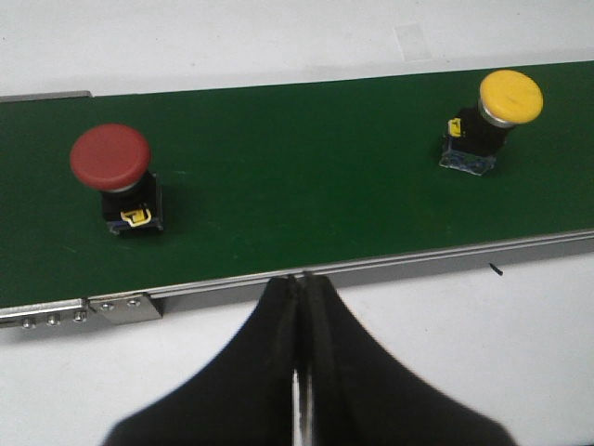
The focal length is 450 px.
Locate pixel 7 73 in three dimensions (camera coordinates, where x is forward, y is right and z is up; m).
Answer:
(0.410, -0.259, 0.115)

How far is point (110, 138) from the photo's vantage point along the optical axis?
9.45 inches

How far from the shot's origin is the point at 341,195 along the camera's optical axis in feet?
1.038

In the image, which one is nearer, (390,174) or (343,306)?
(343,306)

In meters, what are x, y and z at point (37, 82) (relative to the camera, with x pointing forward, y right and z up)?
(0.409, -0.232, 0.107)

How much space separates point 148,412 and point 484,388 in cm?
33.7

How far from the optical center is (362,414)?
62 millimetres

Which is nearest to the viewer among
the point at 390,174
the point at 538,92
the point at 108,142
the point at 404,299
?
the point at 108,142

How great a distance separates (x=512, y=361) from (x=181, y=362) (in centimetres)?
24.7

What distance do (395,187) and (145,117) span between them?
18.5cm

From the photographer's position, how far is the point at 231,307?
1.132 feet

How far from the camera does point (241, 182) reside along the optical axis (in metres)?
0.313

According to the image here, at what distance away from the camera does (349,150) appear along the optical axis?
0.333 m

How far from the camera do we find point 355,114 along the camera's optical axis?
13.64 inches

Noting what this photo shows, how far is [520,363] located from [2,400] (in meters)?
0.368

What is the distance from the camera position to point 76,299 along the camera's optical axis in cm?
26.7

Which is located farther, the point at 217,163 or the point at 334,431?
the point at 217,163

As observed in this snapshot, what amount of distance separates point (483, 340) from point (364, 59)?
0.930ft

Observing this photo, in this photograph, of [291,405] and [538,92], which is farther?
[538,92]

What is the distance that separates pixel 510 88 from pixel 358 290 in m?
0.180

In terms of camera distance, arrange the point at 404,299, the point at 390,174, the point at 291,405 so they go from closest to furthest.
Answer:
the point at 291,405 → the point at 390,174 → the point at 404,299

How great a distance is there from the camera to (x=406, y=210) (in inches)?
12.46

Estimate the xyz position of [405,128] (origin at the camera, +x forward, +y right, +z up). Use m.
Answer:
(0.346, 0.081, 0.056)
